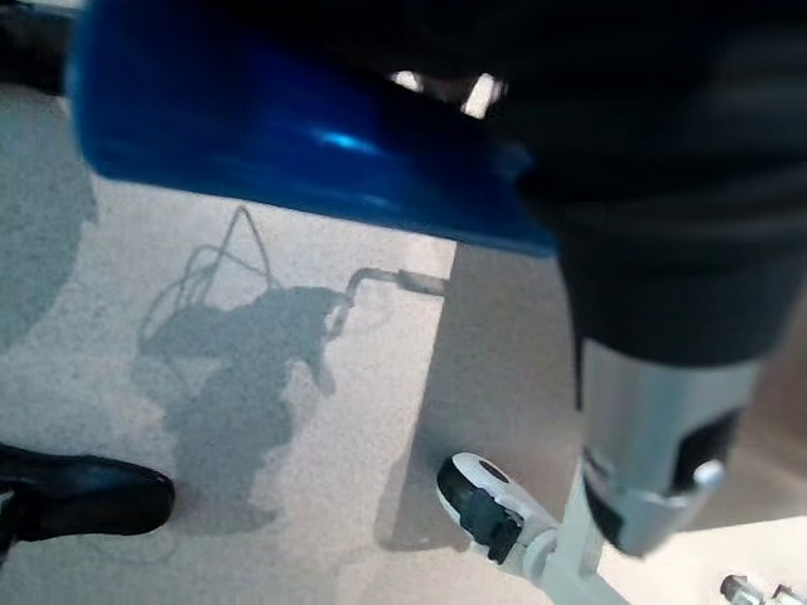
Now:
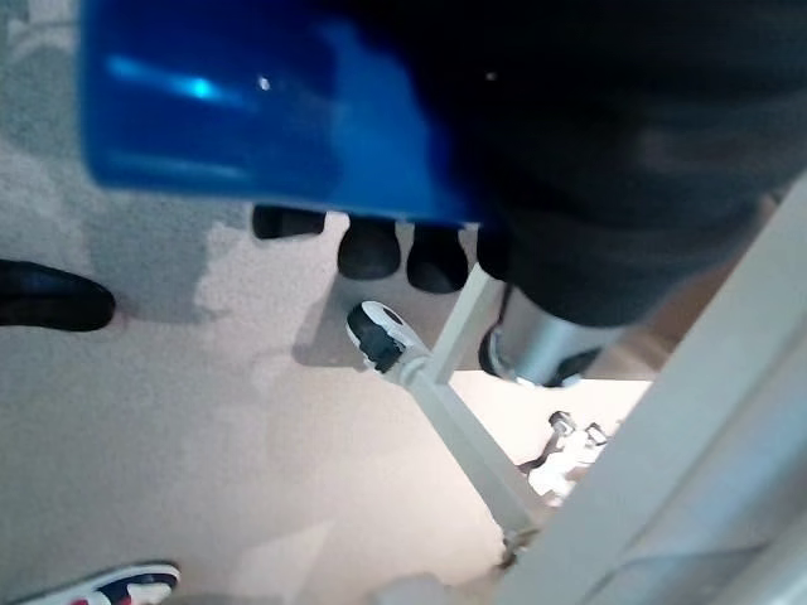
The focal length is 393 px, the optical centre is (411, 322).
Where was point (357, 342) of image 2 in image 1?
[455, 515]
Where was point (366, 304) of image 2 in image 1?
[458, 458]
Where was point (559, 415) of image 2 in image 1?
[733, 581]
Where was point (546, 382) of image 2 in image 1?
on the gripper
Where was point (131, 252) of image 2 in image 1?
[196, 430]
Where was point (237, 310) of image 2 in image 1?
[308, 484]
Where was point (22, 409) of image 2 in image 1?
out of view
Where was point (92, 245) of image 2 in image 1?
[157, 427]
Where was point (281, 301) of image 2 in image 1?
[358, 466]
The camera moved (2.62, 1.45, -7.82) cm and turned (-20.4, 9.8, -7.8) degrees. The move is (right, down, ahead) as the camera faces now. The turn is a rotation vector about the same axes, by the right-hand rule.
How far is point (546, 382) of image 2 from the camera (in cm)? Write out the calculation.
Match in image 1: it moves with the camera, so can't triangulate
Depth by eye ≈ 8.5 cm
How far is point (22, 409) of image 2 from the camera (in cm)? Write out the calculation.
Match in image 1: out of view, so can't triangulate
Depth by eye ≈ 45.6 cm
